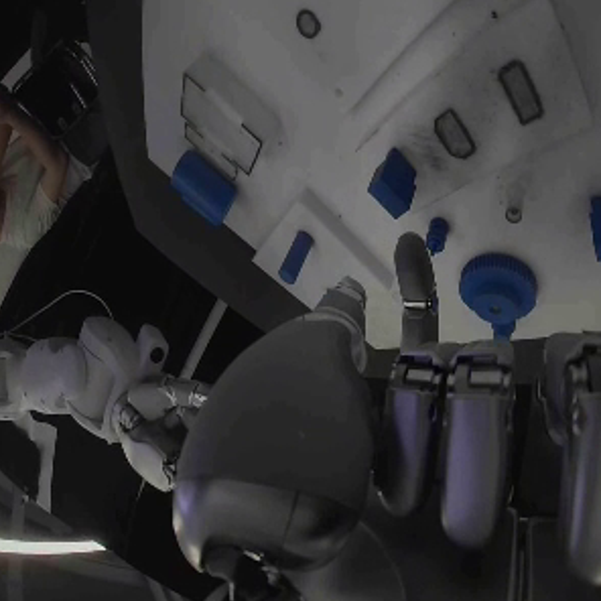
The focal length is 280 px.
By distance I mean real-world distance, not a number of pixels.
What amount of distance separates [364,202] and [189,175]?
157mm

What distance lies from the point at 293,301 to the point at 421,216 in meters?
0.269

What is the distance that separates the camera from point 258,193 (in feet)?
0.828

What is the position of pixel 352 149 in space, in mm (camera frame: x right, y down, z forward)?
(30, -77, 164)

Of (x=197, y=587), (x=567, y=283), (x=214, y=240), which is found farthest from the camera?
(x=197, y=587)

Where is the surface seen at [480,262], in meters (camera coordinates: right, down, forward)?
(0.122, -0.023, 0.163)

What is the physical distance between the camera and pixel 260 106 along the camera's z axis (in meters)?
0.171

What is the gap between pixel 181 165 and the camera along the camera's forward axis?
236mm

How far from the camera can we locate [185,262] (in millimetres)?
569

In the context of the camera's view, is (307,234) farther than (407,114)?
Yes

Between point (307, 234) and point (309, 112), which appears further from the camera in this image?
point (307, 234)

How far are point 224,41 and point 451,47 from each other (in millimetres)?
135

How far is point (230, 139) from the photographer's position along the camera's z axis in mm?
185

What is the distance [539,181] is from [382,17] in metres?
0.102

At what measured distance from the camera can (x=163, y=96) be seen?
21.3 cm

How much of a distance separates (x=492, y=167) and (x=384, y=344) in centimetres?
27.5

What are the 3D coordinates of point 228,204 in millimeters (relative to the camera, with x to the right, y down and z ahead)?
(-69, -72, 256)

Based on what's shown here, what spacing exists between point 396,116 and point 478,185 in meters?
0.058

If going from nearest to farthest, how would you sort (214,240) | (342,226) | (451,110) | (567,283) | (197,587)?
(451,110) → (567,283) → (342,226) → (214,240) → (197,587)

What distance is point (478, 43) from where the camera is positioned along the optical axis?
0.076m

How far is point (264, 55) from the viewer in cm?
14.4

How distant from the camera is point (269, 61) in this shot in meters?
0.145
